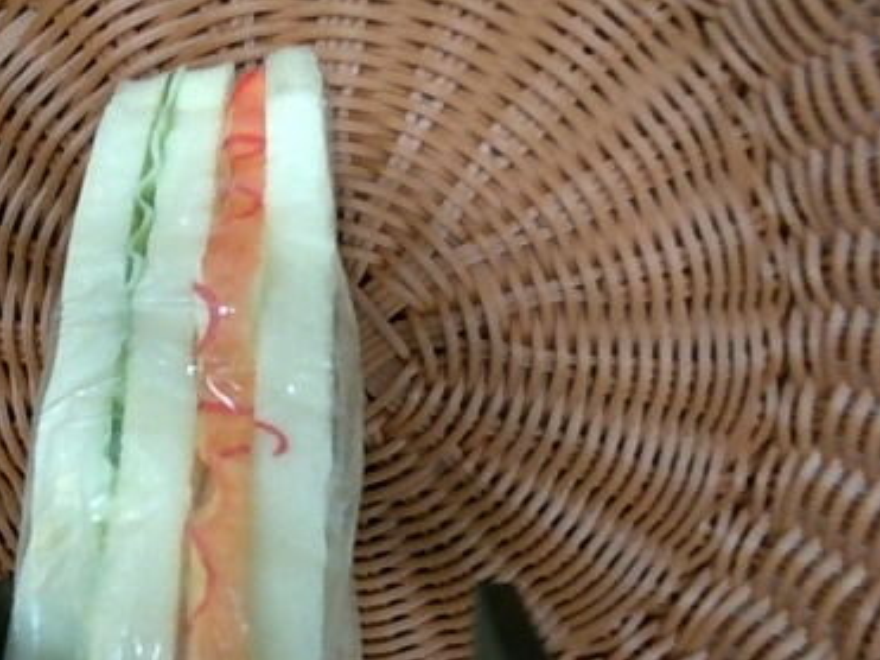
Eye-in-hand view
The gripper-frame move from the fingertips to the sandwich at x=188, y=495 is one centimetre to the left, three centimetres up and one centimetre back.
